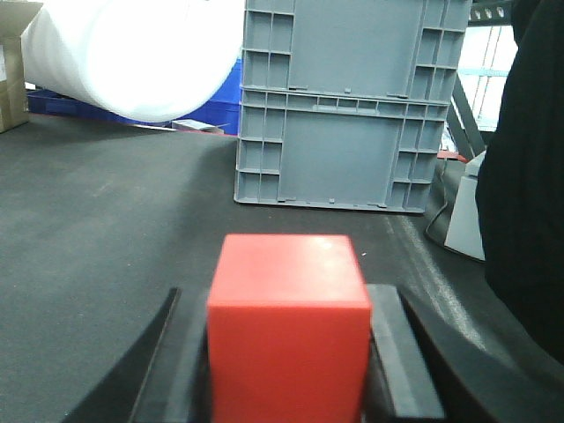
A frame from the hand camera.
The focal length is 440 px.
approx. length of the grey crate = 39 cm
width across the grey crate = 22 cm
estimated depth of the red block = 9 cm
